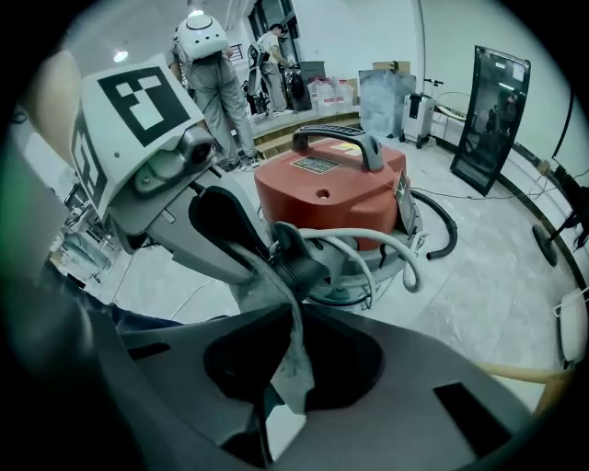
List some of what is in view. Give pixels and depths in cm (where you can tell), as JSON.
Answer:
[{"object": "dark panel", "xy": [492, 101]}, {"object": "pale hose", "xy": [360, 234]}, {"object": "black inlet", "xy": [297, 264], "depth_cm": 13.6}, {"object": "black hose", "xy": [451, 235]}, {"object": "grey dust bag", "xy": [287, 354]}]

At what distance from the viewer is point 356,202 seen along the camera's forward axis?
12.4 centimetres

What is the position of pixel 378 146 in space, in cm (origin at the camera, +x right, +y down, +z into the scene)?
(9.4, -10.3, 13.0)

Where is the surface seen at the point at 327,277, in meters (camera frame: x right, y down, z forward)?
(0.034, 0.046, 0.150)

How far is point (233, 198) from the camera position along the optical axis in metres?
0.126

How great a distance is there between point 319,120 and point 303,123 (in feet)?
0.902

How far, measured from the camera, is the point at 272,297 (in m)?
0.130

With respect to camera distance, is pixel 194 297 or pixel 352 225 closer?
pixel 352 225

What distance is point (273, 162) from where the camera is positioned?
19.2 centimetres

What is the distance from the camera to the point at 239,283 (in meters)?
0.134

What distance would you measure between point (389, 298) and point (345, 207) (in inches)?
19.02

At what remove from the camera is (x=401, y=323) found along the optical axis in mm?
358

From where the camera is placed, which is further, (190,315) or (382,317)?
(190,315)

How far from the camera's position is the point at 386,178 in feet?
0.441

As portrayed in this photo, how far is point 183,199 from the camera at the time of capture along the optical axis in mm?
89

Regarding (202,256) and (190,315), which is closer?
(202,256)

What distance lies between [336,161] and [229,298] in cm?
63.7

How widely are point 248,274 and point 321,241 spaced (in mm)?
79
